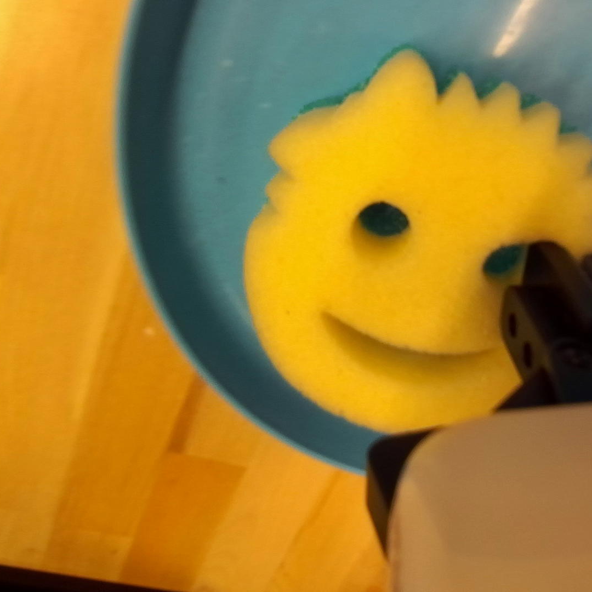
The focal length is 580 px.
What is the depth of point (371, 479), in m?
0.098
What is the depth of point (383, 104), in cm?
14.0
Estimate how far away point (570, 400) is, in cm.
10.0
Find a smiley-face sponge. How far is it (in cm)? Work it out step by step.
Location: (431, 180)
Endpoints: (304, 395), (513, 88)
Size in pixels = sqrt((513 - 304)^2 + (395 - 88)^2) = 371 px
Real size ≈ 10.1 cm
Depth = focal length * real size / size in pixels = 580 * 10.1 / 371 = 15.8 cm
